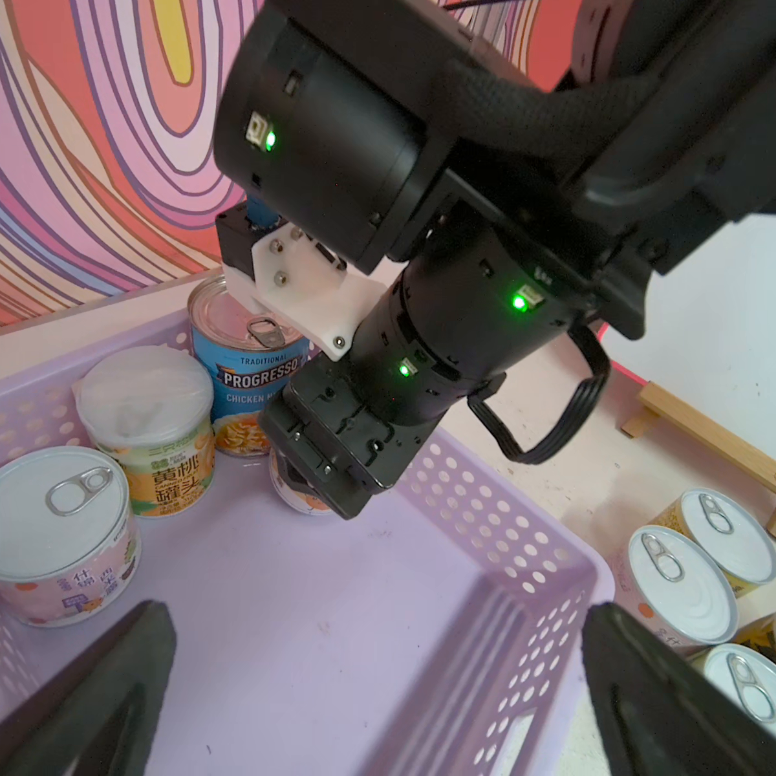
Is the pink-labelled can @ column 48, row 537 leftward or rightward of the gripper?
left
Tell me how much farther the gripper must advance to line up with the pink-labelled can @ column 48, row 537. [meters]
about 0.103 meters
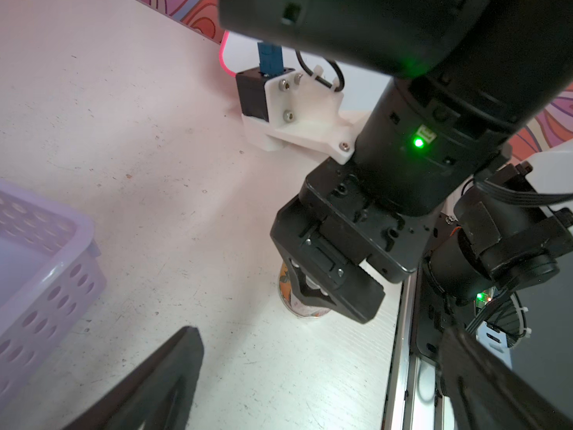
Is the lilac basket @ column 43, row 281 leftward or rightward of the gripper?
left
Tell me how much farther the gripper must advance to line up with the lilac basket @ column 43, row 281. [meters]
about 0.040 meters
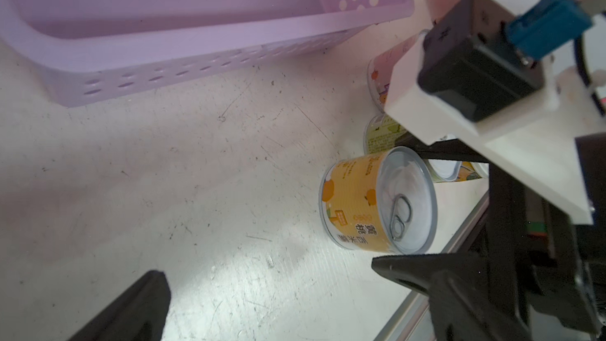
Is the yellow can @ column 377, row 198 leftward or rightward of the gripper?
right
Tell me how much farther the gripper must advance to line up with the yellow can @ column 377, row 198. [meters]
about 0.085 meters
